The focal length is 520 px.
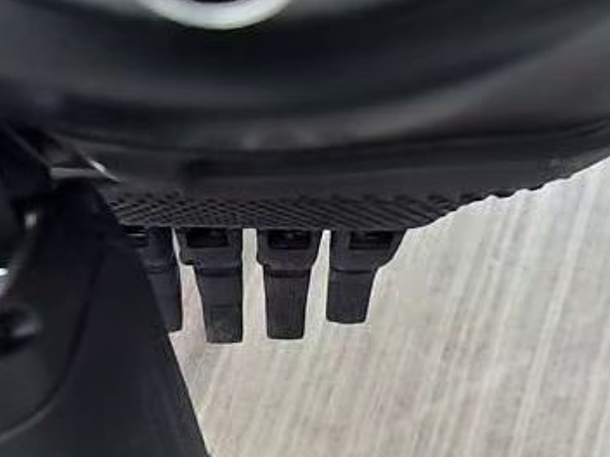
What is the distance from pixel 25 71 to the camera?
0.050m

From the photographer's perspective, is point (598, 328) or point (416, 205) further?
point (598, 328)

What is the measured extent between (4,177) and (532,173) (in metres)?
0.064

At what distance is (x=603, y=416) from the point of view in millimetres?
582

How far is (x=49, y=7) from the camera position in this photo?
4.7 centimetres

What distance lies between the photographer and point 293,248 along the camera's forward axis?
13.6cm

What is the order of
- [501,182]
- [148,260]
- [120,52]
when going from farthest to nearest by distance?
[148,260]
[501,182]
[120,52]

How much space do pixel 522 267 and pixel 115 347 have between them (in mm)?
675

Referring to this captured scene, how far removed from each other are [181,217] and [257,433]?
769 mm

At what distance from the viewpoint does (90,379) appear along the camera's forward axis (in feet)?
0.175

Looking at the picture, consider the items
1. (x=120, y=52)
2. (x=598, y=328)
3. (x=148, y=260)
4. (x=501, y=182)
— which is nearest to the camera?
(x=120, y=52)

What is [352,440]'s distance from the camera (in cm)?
70.0

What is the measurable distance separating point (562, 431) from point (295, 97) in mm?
654

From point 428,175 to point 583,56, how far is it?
21 mm

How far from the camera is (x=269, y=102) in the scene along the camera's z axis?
0.055 meters

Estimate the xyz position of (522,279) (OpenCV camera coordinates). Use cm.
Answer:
(26.3, 6.5, 66.3)

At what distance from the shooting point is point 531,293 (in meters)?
0.653

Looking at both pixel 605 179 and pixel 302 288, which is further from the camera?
pixel 605 179

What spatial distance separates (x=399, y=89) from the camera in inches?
2.24

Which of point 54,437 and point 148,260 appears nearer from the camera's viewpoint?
point 54,437

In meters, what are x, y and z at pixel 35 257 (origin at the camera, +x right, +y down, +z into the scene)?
(-0.028, 0.003, 0.052)

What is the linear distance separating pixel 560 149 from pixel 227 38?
1.71 inches

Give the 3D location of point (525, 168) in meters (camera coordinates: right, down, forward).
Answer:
(0.028, -0.007, 0.071)
